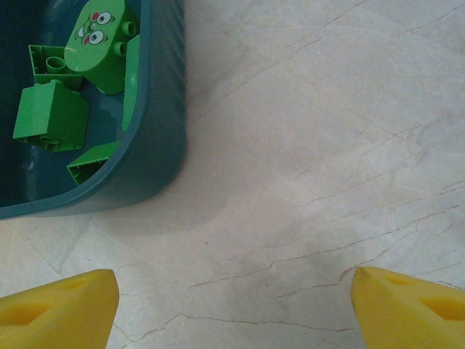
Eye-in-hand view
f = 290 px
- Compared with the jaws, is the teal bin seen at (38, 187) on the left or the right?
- Hmm, left.
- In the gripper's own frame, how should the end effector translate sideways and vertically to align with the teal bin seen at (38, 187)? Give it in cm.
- Go 14.6 centimeters to the left and 3.0 centimeters down.
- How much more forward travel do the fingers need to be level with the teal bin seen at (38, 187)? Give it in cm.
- Estimated 11.9 centimeters.
